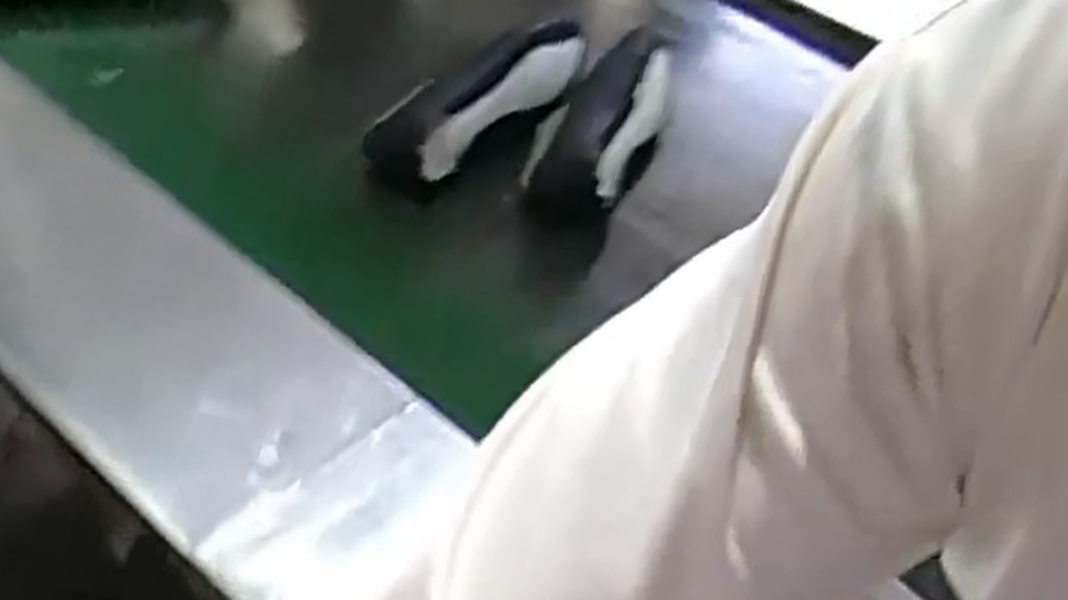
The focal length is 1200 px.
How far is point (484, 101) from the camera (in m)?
1.134
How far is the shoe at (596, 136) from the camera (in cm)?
121.0
